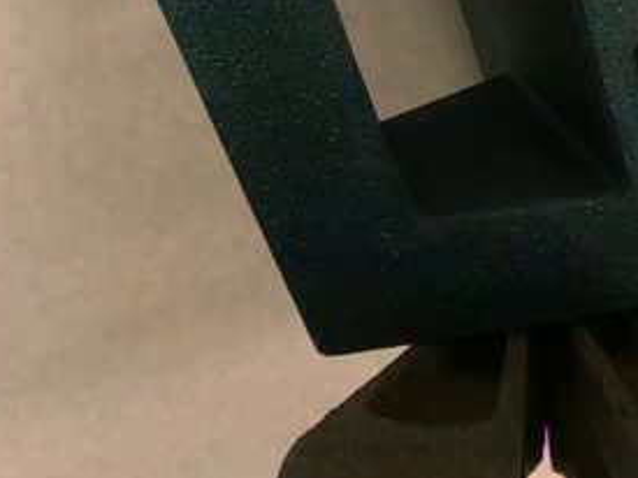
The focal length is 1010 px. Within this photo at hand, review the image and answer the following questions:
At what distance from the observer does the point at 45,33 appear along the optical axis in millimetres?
184

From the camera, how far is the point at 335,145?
100 mm

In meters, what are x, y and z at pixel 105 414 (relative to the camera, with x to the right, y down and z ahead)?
(-0.042, 0.035, 0.219)

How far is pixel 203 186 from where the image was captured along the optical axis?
0.655 ft

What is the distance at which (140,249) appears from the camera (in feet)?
0.67

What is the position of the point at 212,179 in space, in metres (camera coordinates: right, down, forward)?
(-0.020, -0.012, 0.199)

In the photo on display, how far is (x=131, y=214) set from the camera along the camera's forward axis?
201 mm

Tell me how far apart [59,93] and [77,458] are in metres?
0.08

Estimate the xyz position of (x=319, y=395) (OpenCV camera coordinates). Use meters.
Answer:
(0.001, 0.033, 0.224)

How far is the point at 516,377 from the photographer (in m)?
0.10

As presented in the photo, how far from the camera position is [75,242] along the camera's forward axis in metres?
0.20

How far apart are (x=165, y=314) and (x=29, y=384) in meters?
0.03

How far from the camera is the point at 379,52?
0.626ft

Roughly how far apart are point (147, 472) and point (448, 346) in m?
0.14

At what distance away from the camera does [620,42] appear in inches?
4.12

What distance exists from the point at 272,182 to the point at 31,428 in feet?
0.45
